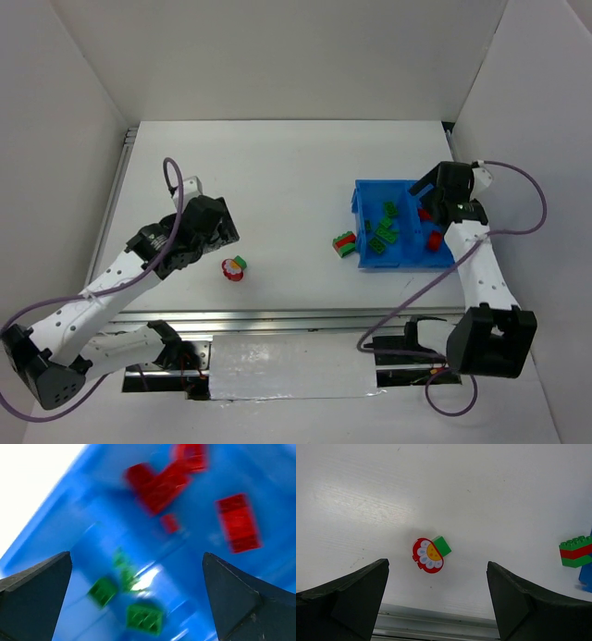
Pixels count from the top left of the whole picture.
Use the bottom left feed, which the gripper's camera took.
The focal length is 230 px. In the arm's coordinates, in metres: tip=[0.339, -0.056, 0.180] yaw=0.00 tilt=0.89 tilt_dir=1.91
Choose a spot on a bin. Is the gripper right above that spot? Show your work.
Bin: at (87, 507)
Going straight down, the gripper lands at: (189, 537)
Gap right in the picture ~ -0.074 m
Gap up in the picture ~ 0.036 m
Picture right, in the arm's axes = (cos(yaw), sin(yaw)) = (cos(0.00), sin(0.00)) = (1.000, 0.000)
Picture up, in the arm's axes = (-sin(yaw), cos(yaw)) = (0.000, 1.000)
Move = gap right * picture right + gap up * picture up = -0.074 * (1.000, 0.000) + 0.036 * (0.000, 1.000) = (-0.074, 0.036) m
New position = tip + move = (0.339, -0.056) + (-0.074, 0.036) = (0.265, -0.020) m
Distance to move = sqrt((-0.074)**2 + 0.036**2) = 0.082 m
Lined up (within 0.02 m)? 0.082 >= 0.02, so no
